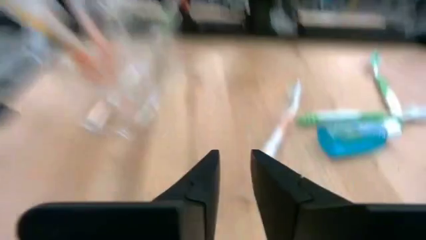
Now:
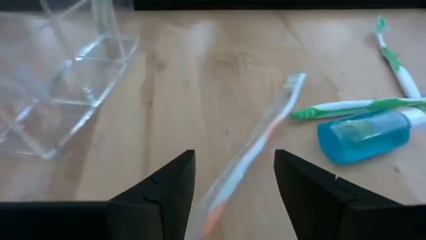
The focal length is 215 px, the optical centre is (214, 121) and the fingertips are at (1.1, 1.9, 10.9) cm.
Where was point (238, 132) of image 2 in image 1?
[259, 131]
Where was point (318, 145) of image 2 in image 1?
[317, 142]
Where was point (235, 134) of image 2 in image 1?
[257, 133]
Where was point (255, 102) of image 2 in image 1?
[272, 111]
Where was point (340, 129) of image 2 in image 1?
[333, 131]
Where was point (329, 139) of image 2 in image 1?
[326, 138]
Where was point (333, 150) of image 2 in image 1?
[328, 146]
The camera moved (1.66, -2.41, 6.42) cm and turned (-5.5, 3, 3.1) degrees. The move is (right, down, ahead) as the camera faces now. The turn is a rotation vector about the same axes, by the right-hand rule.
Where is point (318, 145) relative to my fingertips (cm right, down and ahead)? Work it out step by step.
In image 1: (317, 142)
Lens distortion: small
With the camera's turn undone = (317, 142) rotated by (5.5, -3, -3.1) degrees = (304, 116)
Disparity in y = 116 - 145 = -29 px
Pixels from centre = 116 - 121 = -5 px
Depth = (focal length × move down - pixels from centre × move ahead) / disparity = (215 × (-2.41) - (-5) × 6.42) / (-29) = (-518.15 - (-32.1)) / (-29) = -486.05 / (-29) = 16.8 cm
Right of the camera = (x - centre x) × depth / focal length = (318 - 214) × 16.8 / 215 = 8.1 cm
Down from the camera = (y - centre y) × depth / focal length = (145 - 121) × 16.8 / 215 = 1.9 cm
From the fingertips = (right, down, depth) - fingertips = (8.1, 1.9, 16.8) - (1.1, 1.9, 10.9) = (7.0, 0.0, 5.9) cm
Between the fingers? no
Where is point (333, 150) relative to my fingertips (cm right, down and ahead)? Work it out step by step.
In image 1: (328, 146)
Lens distortion: small
With the camera's turn undone = (328, 146) rotated by (5.5, -3, -3.1) degrees = (314, 119)
Disparity in y = 119 - 150 = -31 px
Pixels from centre = 119 - 121 = -2 px
Depth = (focal length × move down - pixels from centre × move ahead) / disparity = (215 × (-2.41) - (-2) × 6.42) / (-31) = (-518.15 - (-12.84)) / (-31) = -505.31 / (-31) = 16.3 cm
Right of the camera = (x - centre x) × depth / focal length = (333 - 214) × 16.3 / 215 = 9.0 cm
Down from the camera = (y - centre y) × depth / focal length = (150 - 121) × 16.3 / 215 = 2.2 cm
From the fingertips = (right, down, depth) - fingertips = (9.0, 2.2, 16.3) - (1.1, 1.9, 10.9) = (7.9, 0.3, 5.4) cm
Between the fingers? no
